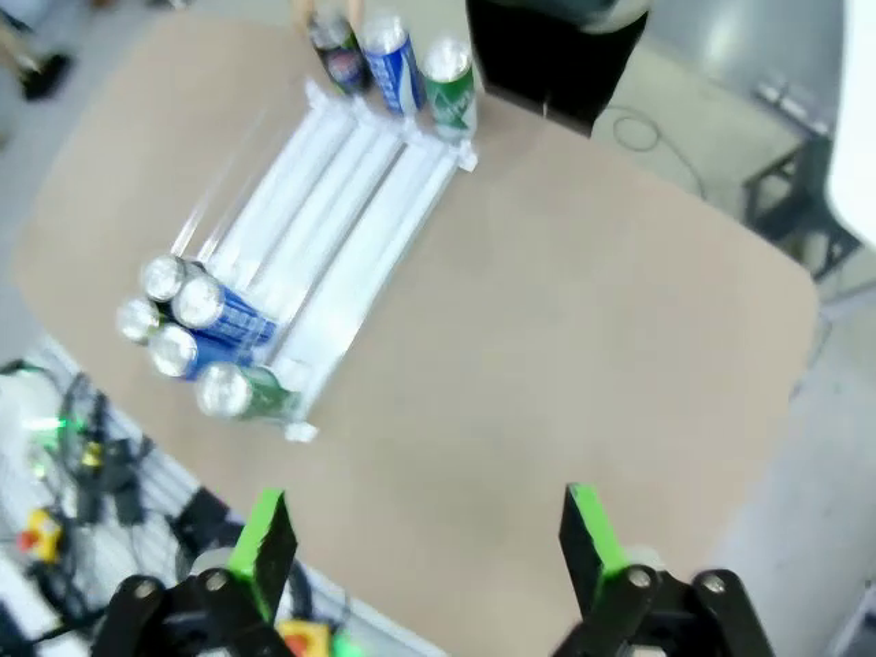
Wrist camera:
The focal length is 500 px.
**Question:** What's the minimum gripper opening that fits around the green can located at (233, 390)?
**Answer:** 1.8 in

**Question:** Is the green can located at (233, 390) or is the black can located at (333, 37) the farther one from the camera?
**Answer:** the black can

